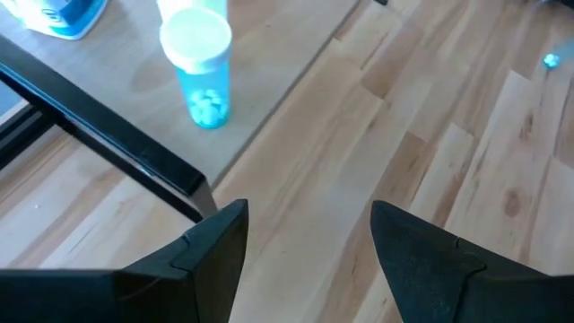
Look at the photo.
> Suppose someone rolled the small white bottle at column 63, row 18 directly at the white cap at column 195, row 30. Would it head toward the right or left of the photo?
(a) left (b) right
b
> Viewed from the camera, which direction does the white cap at column 195, row 30 move if it trades places with the small white bottle at column 63, row 18: right or left?
(a) left (b) right
a
